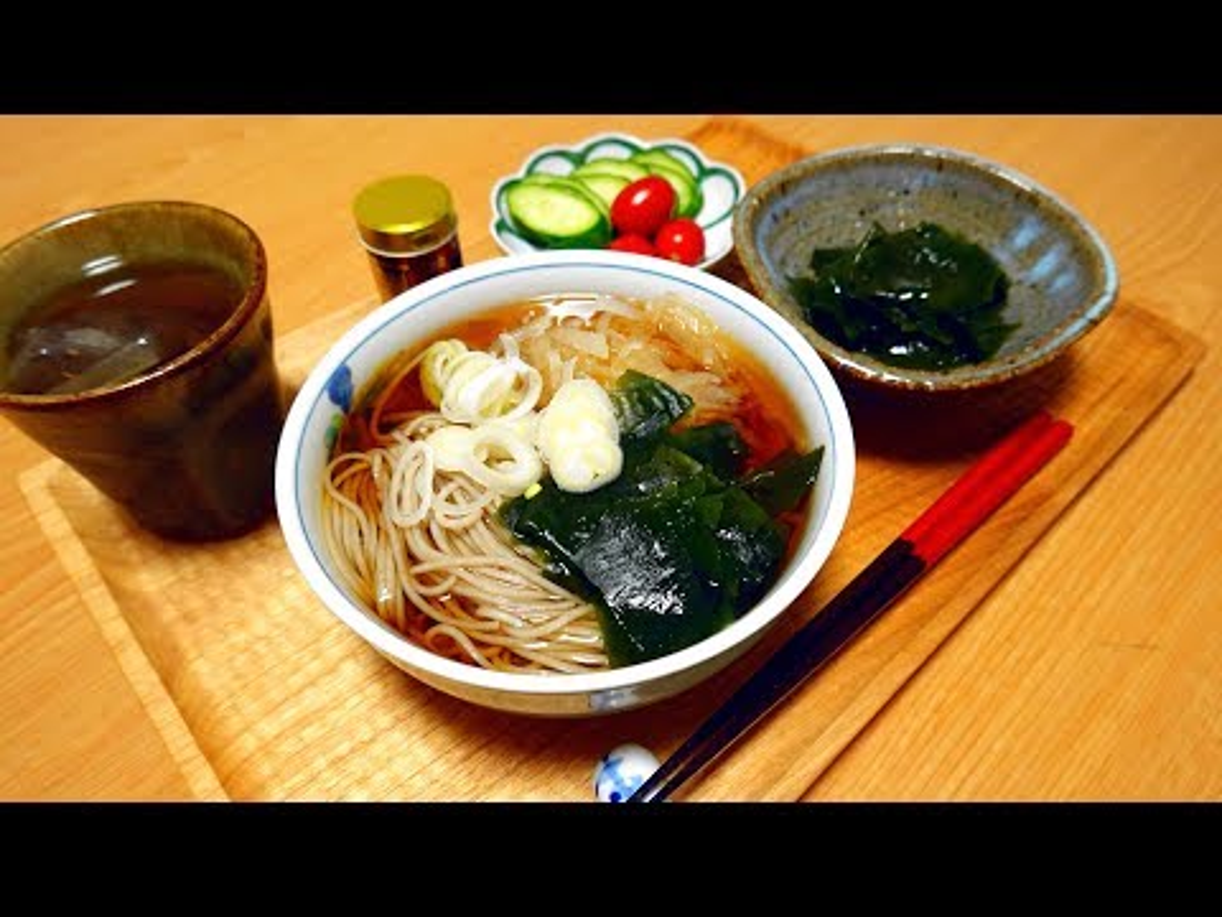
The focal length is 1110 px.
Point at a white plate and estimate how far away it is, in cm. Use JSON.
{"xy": [622, 146], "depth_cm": 49.8}
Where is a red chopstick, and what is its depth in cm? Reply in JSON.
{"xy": [866, 594], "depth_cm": 31.6}
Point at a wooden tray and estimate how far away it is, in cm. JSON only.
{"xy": [418, 739], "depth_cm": 30.6}
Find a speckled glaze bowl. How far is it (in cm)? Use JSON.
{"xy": [958, 205], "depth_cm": 42.2}
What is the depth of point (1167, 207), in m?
0.468
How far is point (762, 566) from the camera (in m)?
0.299
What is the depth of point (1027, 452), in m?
0.354
